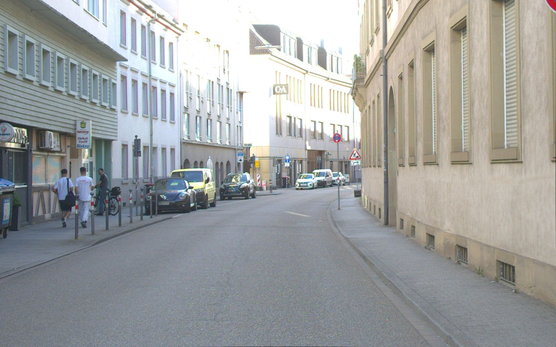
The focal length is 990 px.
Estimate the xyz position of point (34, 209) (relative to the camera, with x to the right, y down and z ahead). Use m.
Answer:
(-7.12, 1.16, 29.28)

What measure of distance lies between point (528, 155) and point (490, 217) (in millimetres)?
2462

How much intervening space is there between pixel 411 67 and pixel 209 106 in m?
40.7

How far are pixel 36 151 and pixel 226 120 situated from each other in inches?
1565

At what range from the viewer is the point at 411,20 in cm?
2277

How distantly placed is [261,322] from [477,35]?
6505mm

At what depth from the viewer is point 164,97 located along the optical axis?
52083mm

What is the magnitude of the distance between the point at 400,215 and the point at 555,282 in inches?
693

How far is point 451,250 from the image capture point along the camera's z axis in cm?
1718

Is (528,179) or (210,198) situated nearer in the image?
(528,179)

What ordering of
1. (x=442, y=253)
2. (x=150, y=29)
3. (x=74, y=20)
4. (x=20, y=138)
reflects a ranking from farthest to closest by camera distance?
(x=150, y=29) > (x=74, y=20) > (x=20, y=138) > (x=442, y=253)

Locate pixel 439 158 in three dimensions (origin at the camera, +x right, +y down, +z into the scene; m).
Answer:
(3.02, -0.21, 18.31)

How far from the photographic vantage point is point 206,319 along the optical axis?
1056 cm

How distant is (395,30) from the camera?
28794mm

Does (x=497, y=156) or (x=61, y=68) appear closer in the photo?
(x=497, y=156)

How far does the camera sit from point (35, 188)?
29083 millimetres

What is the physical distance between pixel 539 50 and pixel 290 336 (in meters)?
4.59

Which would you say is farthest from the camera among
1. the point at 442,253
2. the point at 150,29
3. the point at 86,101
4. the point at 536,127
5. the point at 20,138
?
the point at 150,29

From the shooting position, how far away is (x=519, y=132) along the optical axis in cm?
1330

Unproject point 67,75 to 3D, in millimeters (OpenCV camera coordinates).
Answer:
(-6788, -3062, 32248)

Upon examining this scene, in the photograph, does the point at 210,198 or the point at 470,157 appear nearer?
the point at 470,157

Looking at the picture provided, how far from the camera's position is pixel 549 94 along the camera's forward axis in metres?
11.2

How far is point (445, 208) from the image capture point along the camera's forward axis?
17916mm
